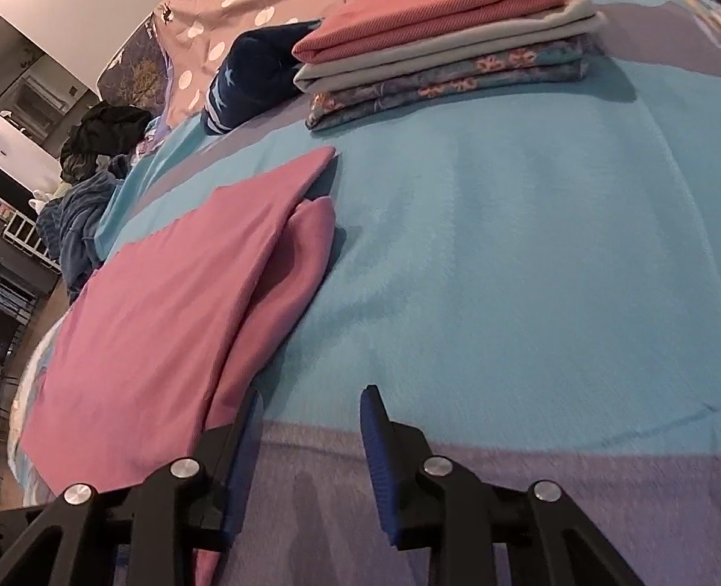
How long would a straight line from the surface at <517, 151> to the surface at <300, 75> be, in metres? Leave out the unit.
0.167
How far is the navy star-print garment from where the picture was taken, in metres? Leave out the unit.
0.332
